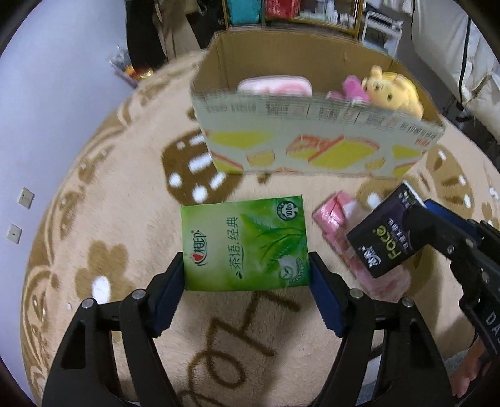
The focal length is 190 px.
Suppose someone rolled the green tissue pack directly at the yellow bear plush seen at x=387, y=89. Would it head toward the left or right of the photo?
=> right
If this image were projected onto a thin translucent screen, which side of the green tissue pack would the yellow bear plush seen at x=387, y=89 seem to be on, left or right, to someone standing beside the projector?
=> right
Would `dist(the yellow bear plush seen at x=387, y=89) > dist(the green tissue pack)` evaluate to true, with dist measured from the camera?
=> yes
If this scene were split into depth-ordered layers for compositing, would the layer for the yellow bear plush seen at x=387, y=89 sit below the layer for the green tissue pack?
=> yes
